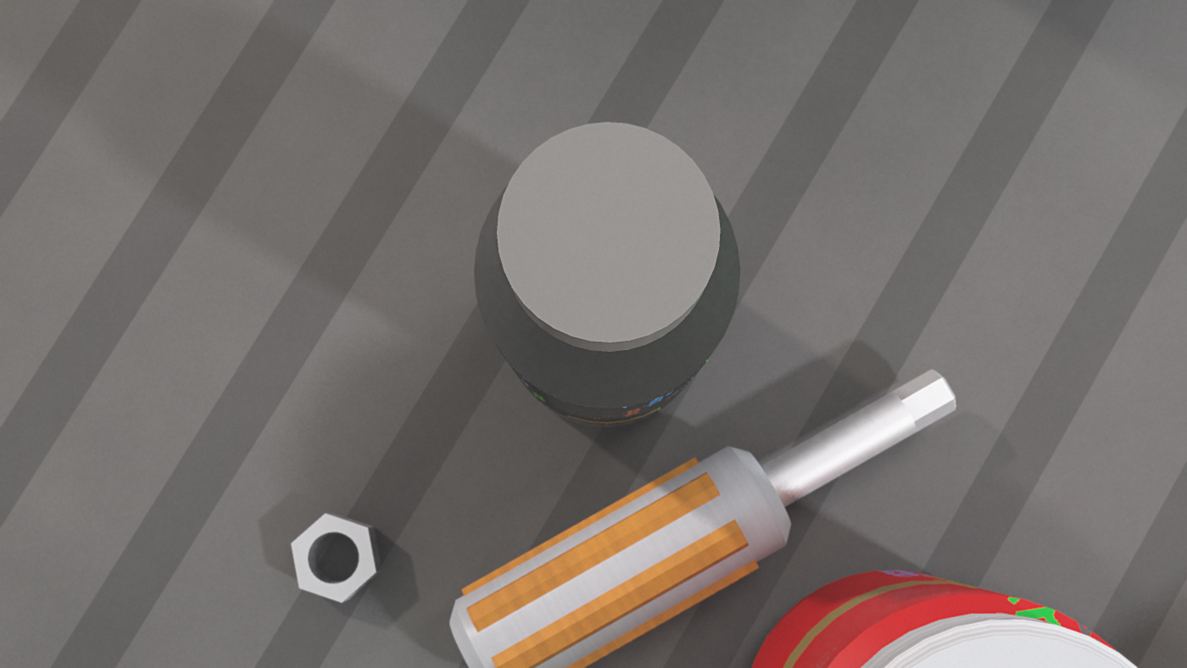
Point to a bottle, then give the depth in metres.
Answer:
[607,273], 0.195 metres

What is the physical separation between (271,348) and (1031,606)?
0.543 feet

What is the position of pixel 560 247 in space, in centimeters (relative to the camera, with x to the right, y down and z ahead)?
(-0.4, -1.2, 19.5)

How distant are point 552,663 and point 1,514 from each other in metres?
0.123

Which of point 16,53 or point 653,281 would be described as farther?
point 16,53

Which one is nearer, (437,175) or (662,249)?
(662,249)

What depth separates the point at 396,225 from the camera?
1.034 ft

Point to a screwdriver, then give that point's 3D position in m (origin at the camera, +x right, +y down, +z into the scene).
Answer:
(669,542), at (0.015, 0.041, 0.284)

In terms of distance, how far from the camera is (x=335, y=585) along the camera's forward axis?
0.979 feet

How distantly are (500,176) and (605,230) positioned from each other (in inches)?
4.88

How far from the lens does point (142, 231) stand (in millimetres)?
315

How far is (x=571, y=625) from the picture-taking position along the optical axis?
28.1 cm

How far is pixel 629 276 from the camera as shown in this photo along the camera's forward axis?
0.640 feet

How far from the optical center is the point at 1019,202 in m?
0.315

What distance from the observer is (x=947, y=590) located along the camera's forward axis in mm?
241

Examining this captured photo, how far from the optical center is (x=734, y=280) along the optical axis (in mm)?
228

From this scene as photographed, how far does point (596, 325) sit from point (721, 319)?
0.037 meters

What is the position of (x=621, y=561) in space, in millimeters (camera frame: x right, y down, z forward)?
(5, 44, 284)

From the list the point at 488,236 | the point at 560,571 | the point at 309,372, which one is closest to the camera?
the point at 488,236
